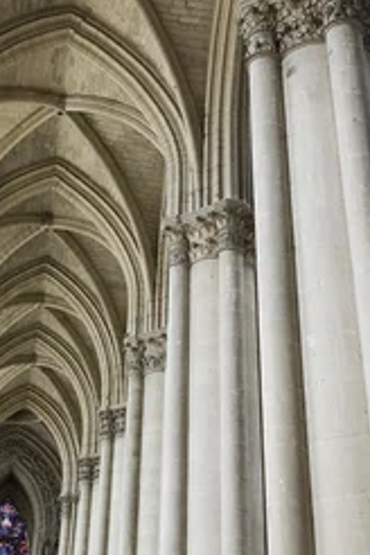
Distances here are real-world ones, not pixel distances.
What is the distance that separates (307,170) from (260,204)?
739 millimetres

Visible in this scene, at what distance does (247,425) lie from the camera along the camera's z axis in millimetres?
11145

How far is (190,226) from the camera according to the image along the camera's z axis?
13061 mm

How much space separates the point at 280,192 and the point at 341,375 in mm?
2031

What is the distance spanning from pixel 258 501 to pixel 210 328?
2561 mm

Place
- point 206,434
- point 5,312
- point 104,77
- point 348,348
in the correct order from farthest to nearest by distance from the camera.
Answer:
point 5,312
point 104,77
point 206,434
point 348,348

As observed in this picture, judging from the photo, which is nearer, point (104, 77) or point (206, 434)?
point (206, 434)

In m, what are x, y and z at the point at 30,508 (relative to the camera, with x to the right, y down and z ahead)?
(-7.03, 10.40, 42.71)

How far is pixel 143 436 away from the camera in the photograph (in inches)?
641

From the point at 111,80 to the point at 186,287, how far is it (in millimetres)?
4790

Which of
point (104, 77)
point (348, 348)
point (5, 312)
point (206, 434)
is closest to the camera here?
point (348, 348)

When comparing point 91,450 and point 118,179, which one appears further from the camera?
point 91,450

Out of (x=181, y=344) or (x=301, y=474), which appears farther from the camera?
(x=181, y=344)

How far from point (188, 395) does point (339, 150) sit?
5.69m

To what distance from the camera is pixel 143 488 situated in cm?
1535

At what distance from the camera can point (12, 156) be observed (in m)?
18.4

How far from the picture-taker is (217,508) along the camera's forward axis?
11401 millimetres

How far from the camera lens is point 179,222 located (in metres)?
13.2

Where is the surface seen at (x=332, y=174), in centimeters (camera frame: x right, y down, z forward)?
(132, -91, 774)

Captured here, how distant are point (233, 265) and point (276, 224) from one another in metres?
4.12

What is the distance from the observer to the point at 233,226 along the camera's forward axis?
41.2ft

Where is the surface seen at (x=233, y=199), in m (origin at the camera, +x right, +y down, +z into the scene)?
(0.71, -1.15, 12.83)

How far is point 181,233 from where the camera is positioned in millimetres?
13152
